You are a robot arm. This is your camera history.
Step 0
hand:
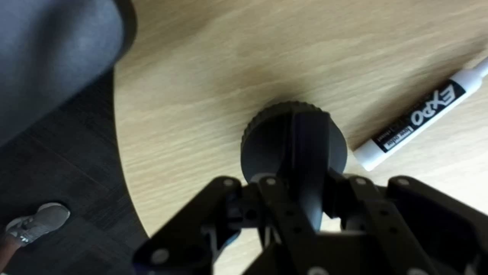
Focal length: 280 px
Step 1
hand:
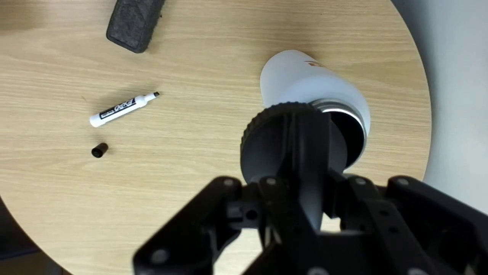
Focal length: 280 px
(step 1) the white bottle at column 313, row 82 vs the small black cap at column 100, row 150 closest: the white bottle
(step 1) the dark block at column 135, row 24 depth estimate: 0.37 meters
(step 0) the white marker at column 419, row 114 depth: 0.20 meters
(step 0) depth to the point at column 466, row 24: 0.18 meters
